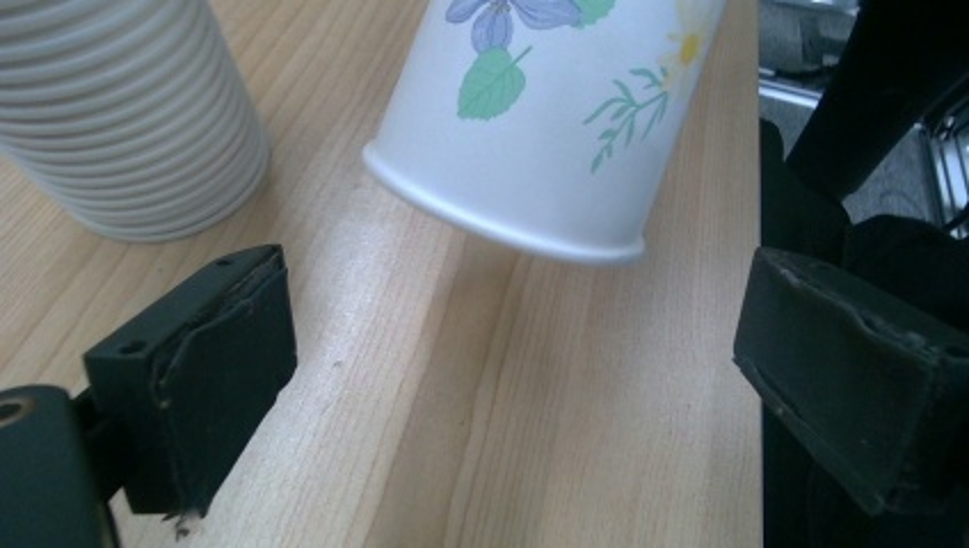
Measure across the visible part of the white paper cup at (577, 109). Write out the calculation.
True size ≈ 5.8 cm
Edges: (410, 55), (673, 141)
Size in the image = sqrt((673 - 410)^2 + (141 - 55)^2) = 277 px
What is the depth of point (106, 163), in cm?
13.8
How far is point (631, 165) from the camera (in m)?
0.100
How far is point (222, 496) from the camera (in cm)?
13.6
